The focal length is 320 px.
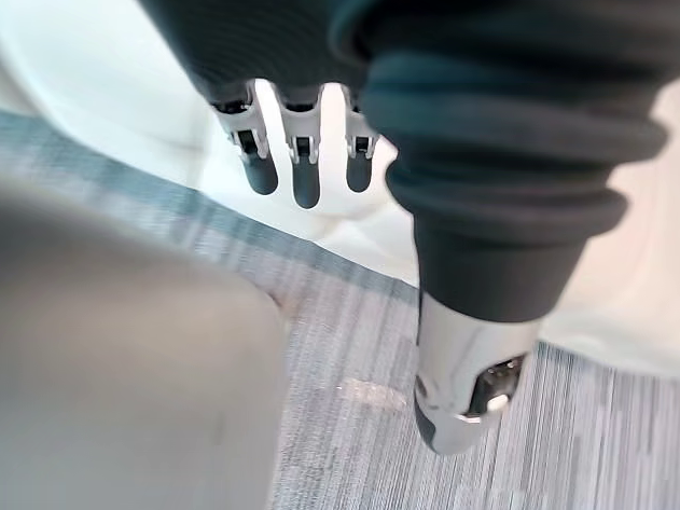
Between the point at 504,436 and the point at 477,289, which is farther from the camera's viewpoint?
the point at 504,436

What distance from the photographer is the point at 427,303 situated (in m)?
0.070

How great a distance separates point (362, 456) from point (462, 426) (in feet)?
2.211

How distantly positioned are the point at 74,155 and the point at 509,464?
44.63 inches

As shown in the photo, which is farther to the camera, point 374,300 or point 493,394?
point 374,300

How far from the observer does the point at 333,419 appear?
632 mm

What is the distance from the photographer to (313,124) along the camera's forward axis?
0.494ft

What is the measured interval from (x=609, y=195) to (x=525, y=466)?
104.6 cm

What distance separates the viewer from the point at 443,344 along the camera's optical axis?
0.226ft

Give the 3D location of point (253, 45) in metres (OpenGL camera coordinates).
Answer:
(-0.016, 0.039, -0.062)

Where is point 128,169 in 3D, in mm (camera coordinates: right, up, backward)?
(-357, 143, -568)

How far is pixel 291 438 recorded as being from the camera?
602mm

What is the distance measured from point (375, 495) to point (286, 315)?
1.354 ft

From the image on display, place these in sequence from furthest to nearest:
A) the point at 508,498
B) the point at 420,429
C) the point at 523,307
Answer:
the point at 508,498 > the point at 420,429 > the point at 523,307

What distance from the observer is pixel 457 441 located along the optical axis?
87mm

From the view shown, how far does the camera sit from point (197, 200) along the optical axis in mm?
598

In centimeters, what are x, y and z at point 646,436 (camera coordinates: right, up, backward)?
(104.8, -62.0, -105.4)

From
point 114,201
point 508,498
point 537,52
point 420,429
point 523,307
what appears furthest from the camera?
point 508,498

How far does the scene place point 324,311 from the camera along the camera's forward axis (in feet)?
2.159

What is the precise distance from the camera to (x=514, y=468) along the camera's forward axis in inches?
31.70

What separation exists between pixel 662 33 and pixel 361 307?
670 millimetres

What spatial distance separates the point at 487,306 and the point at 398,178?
0.030 m

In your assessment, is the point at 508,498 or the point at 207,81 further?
the point at 508,498
